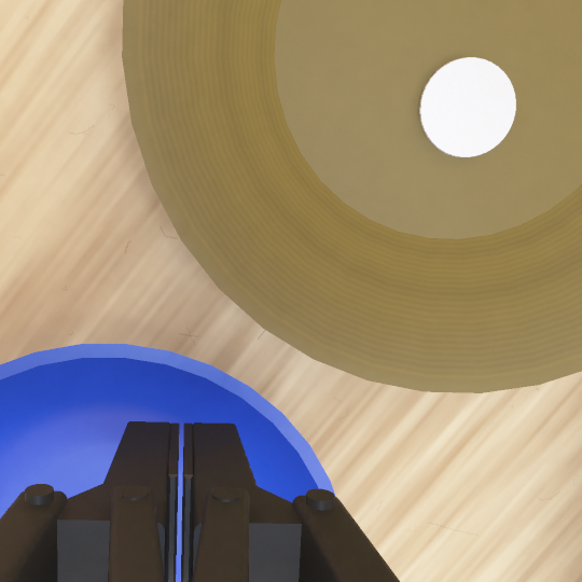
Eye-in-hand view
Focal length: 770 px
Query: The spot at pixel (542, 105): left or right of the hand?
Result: right
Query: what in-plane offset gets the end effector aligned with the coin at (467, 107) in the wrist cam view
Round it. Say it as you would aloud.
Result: right by seven centimetres; up by eight centimetres
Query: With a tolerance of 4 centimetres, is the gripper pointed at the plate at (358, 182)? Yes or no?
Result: no
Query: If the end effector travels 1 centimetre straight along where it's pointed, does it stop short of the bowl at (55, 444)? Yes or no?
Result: yes
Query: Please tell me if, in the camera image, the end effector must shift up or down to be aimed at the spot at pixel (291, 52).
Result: up
